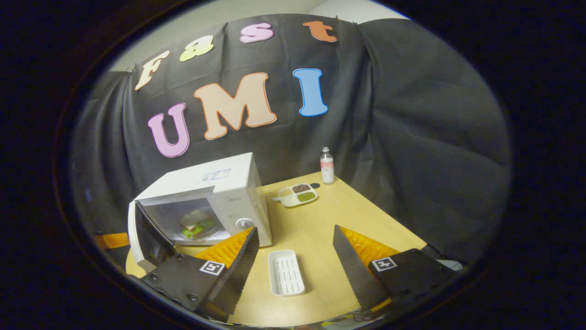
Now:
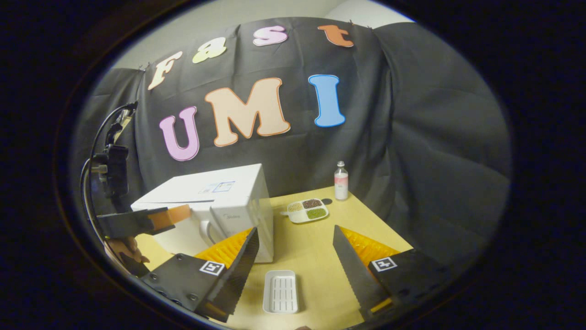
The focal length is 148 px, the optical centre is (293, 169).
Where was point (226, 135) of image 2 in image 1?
[216, 128]
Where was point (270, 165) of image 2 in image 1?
[259, 155]
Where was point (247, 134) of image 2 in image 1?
[236, 127]
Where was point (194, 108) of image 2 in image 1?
[183, 104]
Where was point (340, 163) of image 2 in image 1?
[325, 148]
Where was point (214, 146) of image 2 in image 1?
[204, 139]
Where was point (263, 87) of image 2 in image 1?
[249, 82]
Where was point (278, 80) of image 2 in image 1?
[264, 75]
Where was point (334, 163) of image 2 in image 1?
[320, 149]
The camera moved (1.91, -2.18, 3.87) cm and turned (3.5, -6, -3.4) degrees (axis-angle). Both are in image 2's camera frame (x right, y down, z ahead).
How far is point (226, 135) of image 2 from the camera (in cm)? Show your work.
Same point in image 1: (216, 128)
Lens distortion: too large to triangulate
Depth ~ 60.5 cm
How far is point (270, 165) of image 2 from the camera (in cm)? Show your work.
Same point in image 1: (259, 155)
Lens distortion: small
Without the rotation = (259, 155) rotated by (-3.5, 6, 3.4) degrees = (276, 163)
Parallax in x = 276 - 270 = 6 px, too small to triangulate
Depth ~ 68.3 cm
